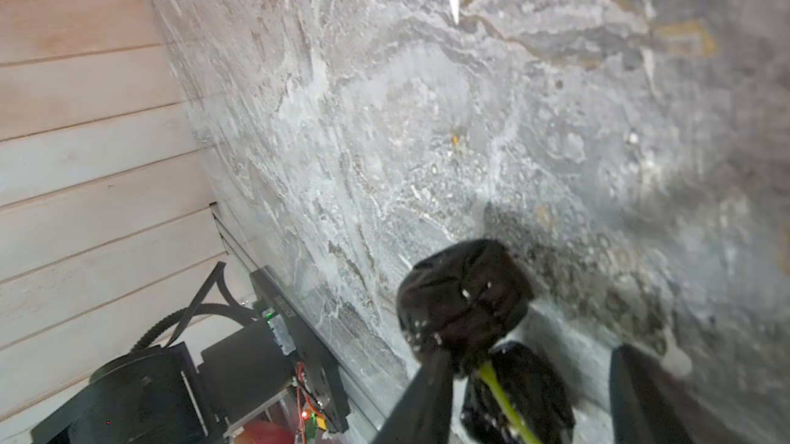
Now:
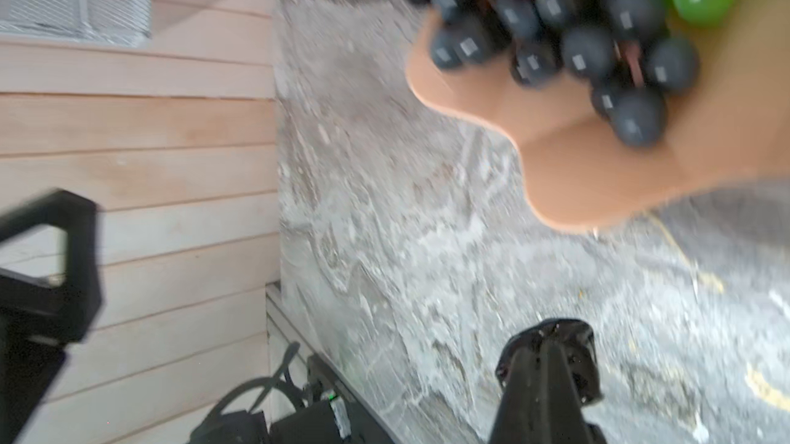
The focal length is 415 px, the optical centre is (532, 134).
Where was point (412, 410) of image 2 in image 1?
[335, 324]
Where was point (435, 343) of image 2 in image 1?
[331, 247]
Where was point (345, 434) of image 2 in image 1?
[288, 351]
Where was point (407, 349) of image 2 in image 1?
[312, 256]
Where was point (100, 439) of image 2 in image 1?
[64, 381]
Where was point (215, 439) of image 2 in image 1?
[114, 383]
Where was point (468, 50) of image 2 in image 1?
out of view
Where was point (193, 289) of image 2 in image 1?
[118, 220]
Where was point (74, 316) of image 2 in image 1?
moved
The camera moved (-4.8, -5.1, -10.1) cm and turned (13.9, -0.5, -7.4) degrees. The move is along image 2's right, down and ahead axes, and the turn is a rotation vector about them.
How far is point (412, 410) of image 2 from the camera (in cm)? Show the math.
Match in image 1: (335, 324)
Lens distortion: small, but non-square pixels can throw off triangulation
Depth by eye ≈ 34.2 cm
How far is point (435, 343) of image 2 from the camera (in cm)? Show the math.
Match in image 1: (331, 247)
Lens distortion: small, but non-square pixels can throw off triangulation
Depth by eye ≈ 31.4 cm
